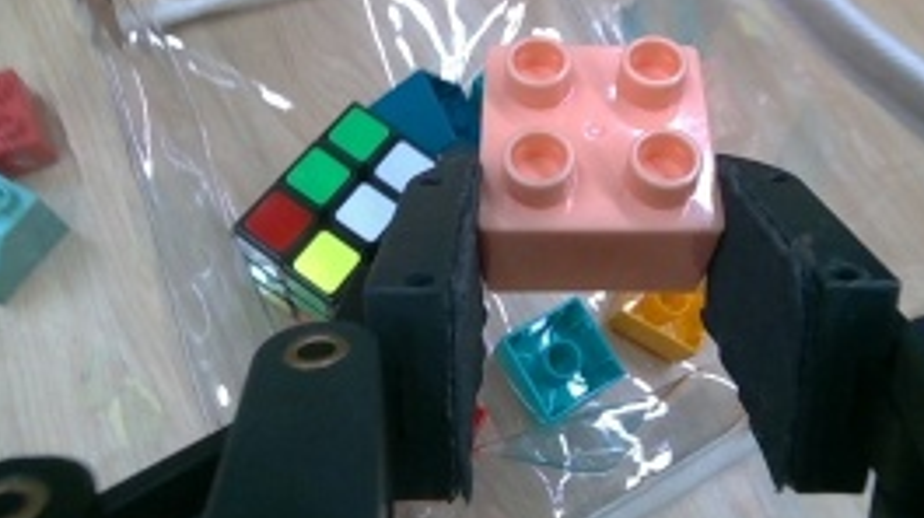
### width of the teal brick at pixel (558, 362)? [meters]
0.034 m

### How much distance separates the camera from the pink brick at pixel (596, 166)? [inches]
3.6 in

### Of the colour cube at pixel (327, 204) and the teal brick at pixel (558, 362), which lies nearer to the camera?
the colour cube

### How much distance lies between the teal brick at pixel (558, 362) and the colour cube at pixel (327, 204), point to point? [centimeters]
9.5 cm

